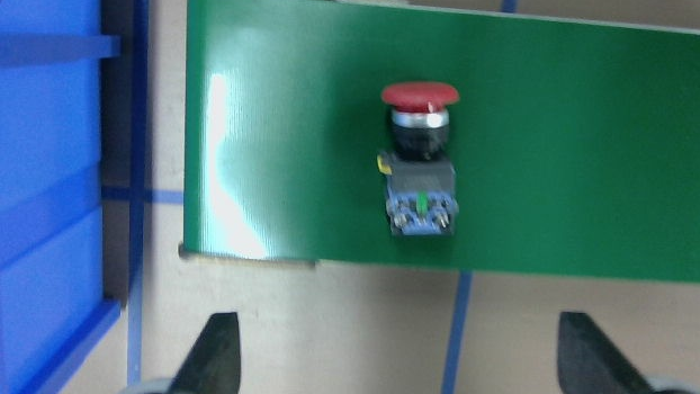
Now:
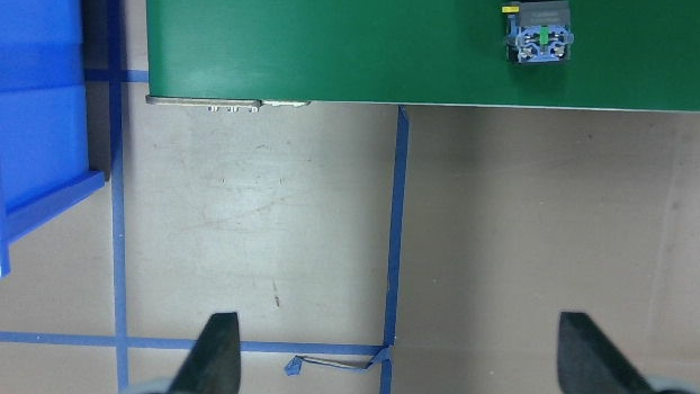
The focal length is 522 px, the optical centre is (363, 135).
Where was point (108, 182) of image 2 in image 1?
[125, 311]
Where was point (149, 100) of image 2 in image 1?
[183, 254]
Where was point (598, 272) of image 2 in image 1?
out of view
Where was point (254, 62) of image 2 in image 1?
[313, 220]
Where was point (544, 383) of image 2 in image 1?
out of view
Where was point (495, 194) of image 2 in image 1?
hidden
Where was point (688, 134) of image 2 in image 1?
out of view
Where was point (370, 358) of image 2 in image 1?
out of view
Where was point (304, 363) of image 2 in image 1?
out of view
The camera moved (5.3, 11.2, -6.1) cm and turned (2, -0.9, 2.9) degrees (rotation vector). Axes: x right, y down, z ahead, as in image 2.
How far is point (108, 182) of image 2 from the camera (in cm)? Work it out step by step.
Same point in image 1: (125, 311)
Lens distortion: small
Without the rotation = (125, 311) rotated by (-2, 0.9, -2.9) degrees = (142, 342)
Disparity in y = 342 - 182 = 160 px
Pixels from centre = 342 - 135 = 207 px
Depth = (focal length · move down - pixels from centre · move ahead) / disparity = (522 · 11.2 - 207 · (-6.1)) / 160 = (5846.4 - (-1262.7)) / 160 = 7109.1 / 160 = 44.4 cm
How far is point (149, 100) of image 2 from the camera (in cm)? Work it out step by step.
Same point in image 1: (183, 254)
Lens distortion: small
Without the rotation = (183, 254) rotated by (-2, 0.9, -2.9) degrees = (197, 281)
Disparity in y = 281 - 100 = 181 px
Pixels from centre = 281 - 135 = 146 px
Depth = (focal length · move down - pixels from centre · move ahead) / disparity = (522 · 11.2 - 146 · (-6.1)) / 181 = (5846.4 - (-890.6)) / 181 = 6737 / 181 = 37.2 cm
